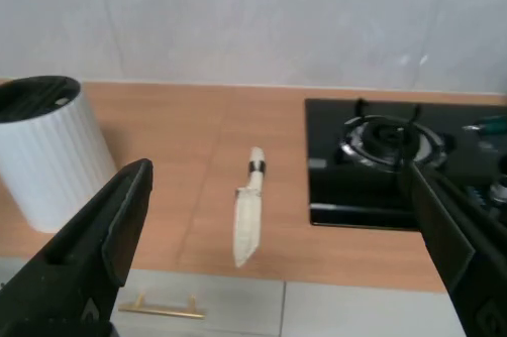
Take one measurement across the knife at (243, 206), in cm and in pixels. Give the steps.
Physical size ≈ 4.4 cm
Opposite edges: (234, 206), (260, 208)
Size in pixels = √((260 − 234)² + (208 − 206)²) = 26 px
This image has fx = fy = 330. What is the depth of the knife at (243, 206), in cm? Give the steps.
Depth = focal length × physical size / size in pixels = 330 × 4.4 / 26 = 55.8 cm
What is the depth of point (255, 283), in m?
0.460
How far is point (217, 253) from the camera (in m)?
0.492
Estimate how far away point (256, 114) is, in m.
0.782
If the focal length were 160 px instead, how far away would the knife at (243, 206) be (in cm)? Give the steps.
Depth = focal length × physical size / size in pixels = 160 × 4.4 / 26 = 27.1 cm
